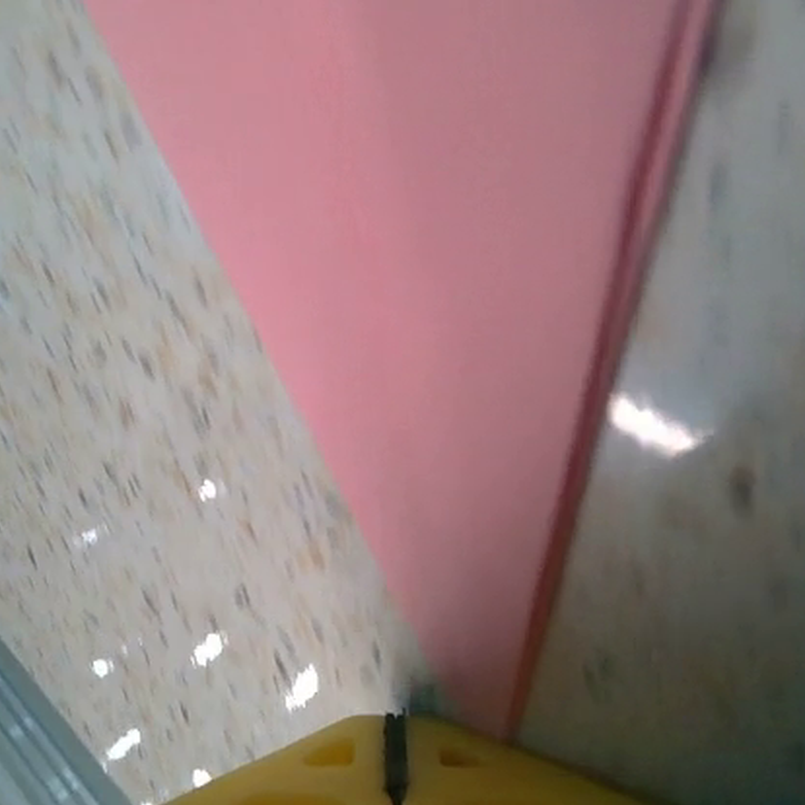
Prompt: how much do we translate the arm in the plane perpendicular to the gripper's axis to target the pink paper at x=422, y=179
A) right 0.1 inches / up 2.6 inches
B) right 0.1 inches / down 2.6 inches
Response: A)

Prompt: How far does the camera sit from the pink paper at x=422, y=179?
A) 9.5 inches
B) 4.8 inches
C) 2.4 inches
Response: C)

